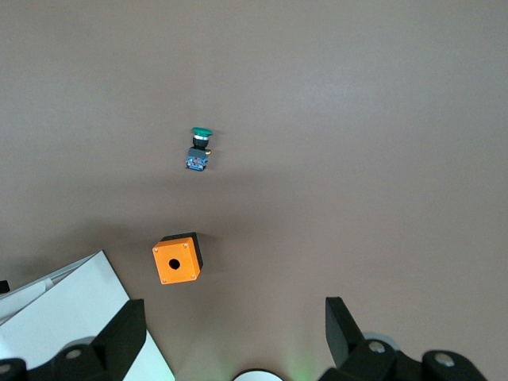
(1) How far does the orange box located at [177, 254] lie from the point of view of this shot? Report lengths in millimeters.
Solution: It's 588 mm away.
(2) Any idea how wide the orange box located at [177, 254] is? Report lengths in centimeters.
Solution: Somewhere near 8.7 cm.
